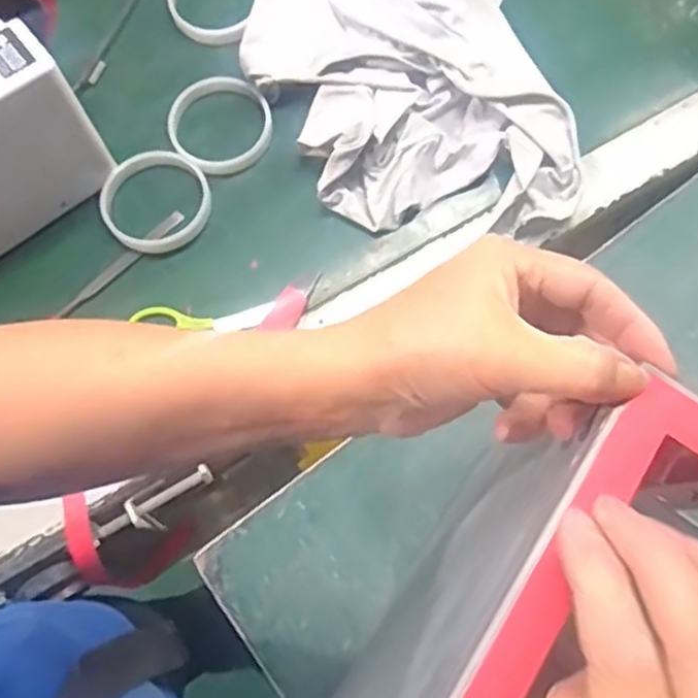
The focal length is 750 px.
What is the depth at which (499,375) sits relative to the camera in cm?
23.6

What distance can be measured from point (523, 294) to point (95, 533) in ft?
1.30

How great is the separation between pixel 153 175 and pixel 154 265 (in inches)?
2.90

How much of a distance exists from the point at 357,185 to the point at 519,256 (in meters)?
0.35

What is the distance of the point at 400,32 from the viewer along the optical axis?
60.3 centimetres

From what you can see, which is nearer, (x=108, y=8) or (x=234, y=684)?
(x=108, y=8)

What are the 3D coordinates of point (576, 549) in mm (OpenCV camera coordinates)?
(62, 54, 205)

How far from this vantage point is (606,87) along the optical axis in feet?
2.10

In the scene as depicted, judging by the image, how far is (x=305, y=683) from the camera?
20.29 inches

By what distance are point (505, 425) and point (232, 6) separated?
516mm

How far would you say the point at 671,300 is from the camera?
584 mm

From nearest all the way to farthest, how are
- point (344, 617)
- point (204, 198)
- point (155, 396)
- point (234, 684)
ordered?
1. point (155, 396)
2. point (344, 617)
3. point (204, 198)
4. point (234, 684)

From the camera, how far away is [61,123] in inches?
21.10

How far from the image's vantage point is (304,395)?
261 mm

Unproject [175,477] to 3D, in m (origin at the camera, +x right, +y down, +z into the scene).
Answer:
(-0.123, 0.091, 0.552)

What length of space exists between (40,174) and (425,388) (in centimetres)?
43.4

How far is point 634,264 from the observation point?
0.59 m

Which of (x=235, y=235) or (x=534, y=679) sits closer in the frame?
(x=534, y=679)

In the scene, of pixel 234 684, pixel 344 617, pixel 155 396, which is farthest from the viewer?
pixel 234 684

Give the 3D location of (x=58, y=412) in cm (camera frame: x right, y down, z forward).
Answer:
(-10.2, 2.2, 27.2)

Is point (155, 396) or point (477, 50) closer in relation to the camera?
point (155, 396)

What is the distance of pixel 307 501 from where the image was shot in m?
0.54

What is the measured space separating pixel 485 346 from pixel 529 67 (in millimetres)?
469
